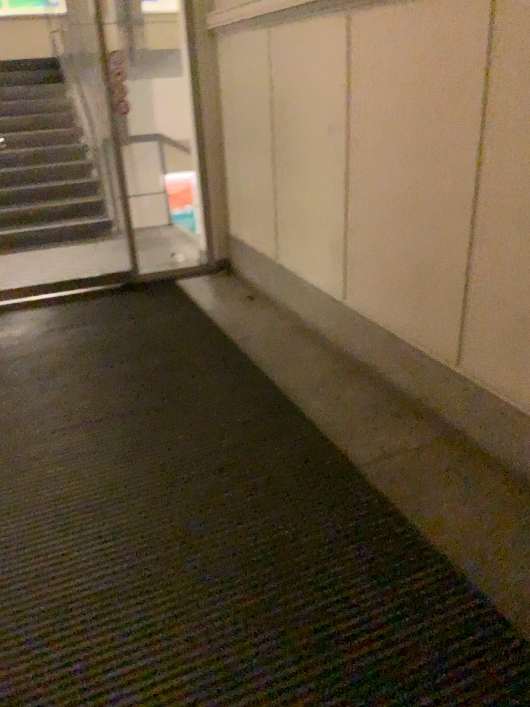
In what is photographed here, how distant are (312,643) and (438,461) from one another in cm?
99

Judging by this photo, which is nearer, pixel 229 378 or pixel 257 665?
pixel 257 665

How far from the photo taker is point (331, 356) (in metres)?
3.29

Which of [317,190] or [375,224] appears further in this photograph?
[317,190]

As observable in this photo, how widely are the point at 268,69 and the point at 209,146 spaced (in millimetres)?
1264

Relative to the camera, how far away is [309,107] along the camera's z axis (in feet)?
10.2

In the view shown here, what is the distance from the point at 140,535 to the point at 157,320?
2.07 m

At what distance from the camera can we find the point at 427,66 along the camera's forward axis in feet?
7.20

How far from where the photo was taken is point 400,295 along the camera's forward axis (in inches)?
105

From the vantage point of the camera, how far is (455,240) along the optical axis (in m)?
2.25

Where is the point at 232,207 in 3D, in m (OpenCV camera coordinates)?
(-0.25, -1.08, 4.59)

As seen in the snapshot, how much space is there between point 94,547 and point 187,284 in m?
2.80

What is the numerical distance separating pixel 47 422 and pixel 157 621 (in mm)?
1366

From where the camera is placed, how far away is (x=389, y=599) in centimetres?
176

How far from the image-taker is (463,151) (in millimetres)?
2123

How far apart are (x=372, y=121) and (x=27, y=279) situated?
10.3ft

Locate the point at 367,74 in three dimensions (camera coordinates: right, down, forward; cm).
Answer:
(45, -117, 256)

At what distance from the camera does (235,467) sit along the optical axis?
7.94 ft

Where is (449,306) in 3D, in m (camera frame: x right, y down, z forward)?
(0.74, -0.16, 2.35)

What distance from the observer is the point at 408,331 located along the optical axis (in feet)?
8.77

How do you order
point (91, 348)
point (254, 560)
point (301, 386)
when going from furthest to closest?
point (91, 348), point (301, 386), point (254, 560)

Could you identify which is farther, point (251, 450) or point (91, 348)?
point (91, 348)

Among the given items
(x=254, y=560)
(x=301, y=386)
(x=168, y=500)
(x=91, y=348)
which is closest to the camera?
(x=254, y=560)
